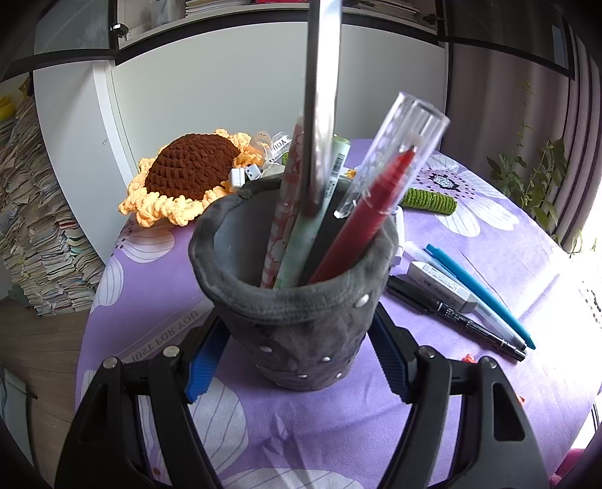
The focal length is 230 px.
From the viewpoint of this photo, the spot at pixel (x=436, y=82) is 56 cm away.
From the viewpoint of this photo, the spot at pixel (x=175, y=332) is 15 cm away.
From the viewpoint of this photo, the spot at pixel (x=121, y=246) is 23 cm away.
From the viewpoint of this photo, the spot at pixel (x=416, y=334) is 14 cm away.
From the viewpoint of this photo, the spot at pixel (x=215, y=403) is 11 cm away.
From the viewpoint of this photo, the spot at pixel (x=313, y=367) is 8 cm away.
